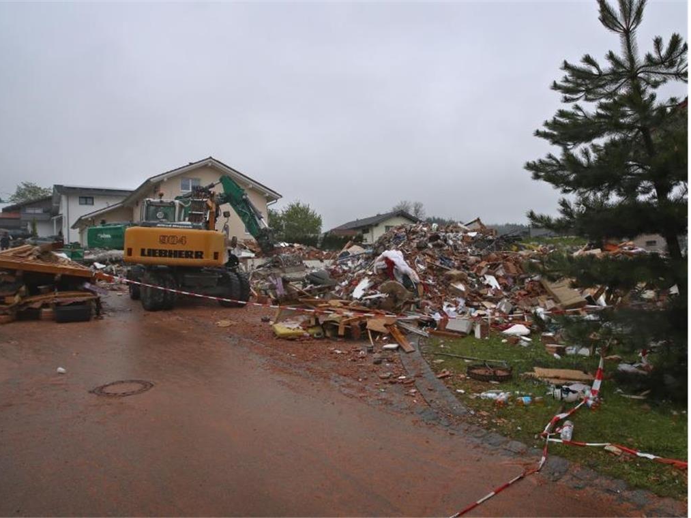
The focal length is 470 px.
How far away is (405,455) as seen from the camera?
4.22 metres

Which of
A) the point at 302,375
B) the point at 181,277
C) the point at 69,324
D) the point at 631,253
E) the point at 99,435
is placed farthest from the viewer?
the point at 181,277

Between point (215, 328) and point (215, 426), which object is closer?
point (215, 426)

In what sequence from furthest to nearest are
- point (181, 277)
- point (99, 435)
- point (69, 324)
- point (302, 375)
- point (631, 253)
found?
point (181, 277) → point (69, 324) → point (302, 375) → point (631, 253) → point (99, 435)

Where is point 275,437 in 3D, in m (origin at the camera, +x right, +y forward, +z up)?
(-0.67, 4.53, -1.73)

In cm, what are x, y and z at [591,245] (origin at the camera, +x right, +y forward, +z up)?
(320, 614, 17)

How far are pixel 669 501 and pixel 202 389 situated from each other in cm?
496

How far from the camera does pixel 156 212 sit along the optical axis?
13137mm

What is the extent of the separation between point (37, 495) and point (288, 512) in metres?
1.89

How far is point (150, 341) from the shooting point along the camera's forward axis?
8.86 meters

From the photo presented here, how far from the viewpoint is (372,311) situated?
32.8ft

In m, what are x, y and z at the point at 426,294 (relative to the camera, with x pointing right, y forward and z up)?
(2.20, 12.77, -0.96)

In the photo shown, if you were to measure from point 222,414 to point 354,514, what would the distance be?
2.33 m

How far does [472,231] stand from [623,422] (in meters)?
14.7

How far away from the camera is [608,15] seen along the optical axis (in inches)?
199

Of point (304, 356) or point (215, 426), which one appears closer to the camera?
point (215, 426)

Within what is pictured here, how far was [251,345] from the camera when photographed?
8.70m

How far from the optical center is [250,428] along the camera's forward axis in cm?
475

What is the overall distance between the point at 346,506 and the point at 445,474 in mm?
967

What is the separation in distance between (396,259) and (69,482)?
9.84 m

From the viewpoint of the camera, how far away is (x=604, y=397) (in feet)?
17.9

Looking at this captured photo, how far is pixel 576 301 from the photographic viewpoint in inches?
453

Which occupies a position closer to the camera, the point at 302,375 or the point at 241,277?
the point at 302,375
